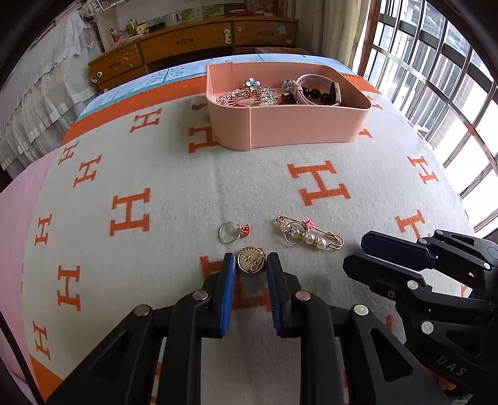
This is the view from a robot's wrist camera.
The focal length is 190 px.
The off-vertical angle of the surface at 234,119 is 1°.
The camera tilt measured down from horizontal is 60°.
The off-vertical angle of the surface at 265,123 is 1°.
